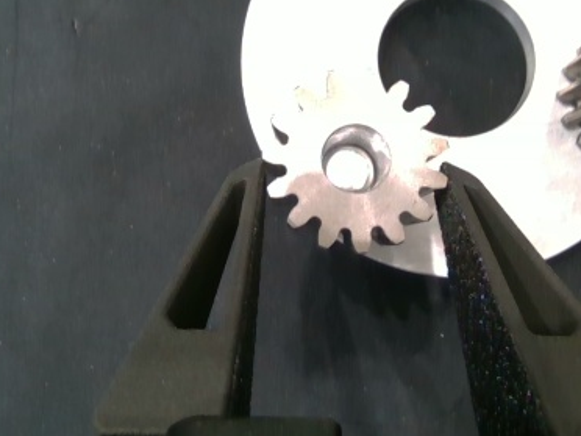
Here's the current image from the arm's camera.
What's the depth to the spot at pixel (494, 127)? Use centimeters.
16.6
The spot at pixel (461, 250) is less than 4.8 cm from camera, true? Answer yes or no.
No.
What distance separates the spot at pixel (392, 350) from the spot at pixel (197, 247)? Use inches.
3.8
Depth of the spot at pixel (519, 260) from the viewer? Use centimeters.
9.2
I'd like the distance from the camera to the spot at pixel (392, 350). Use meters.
0.167
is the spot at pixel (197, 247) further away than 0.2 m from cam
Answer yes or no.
No.
